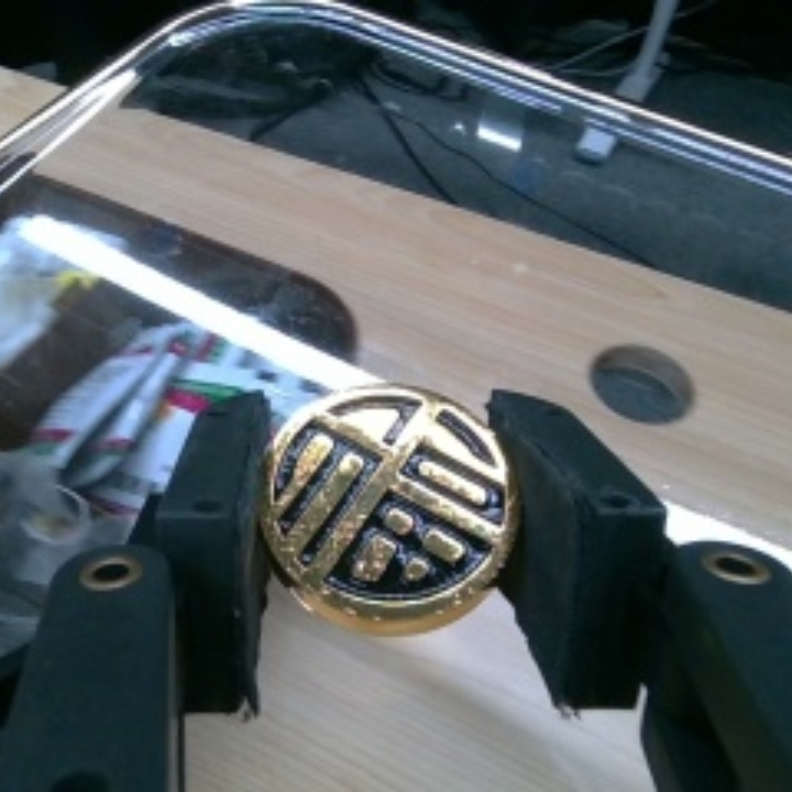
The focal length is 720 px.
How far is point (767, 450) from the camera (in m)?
0.325
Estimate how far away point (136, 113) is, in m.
0.501
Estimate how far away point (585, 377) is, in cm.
35.2
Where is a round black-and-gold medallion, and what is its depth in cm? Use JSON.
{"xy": [387, 503], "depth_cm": 8.9}
